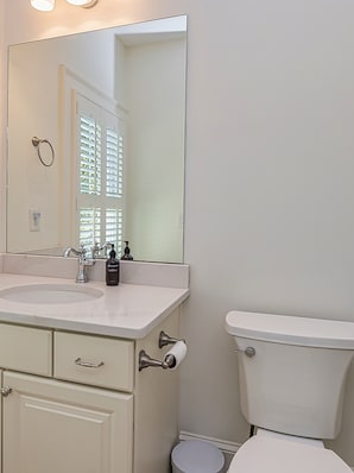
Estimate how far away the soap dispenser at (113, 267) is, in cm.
164.3
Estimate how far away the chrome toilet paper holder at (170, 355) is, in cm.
112.3
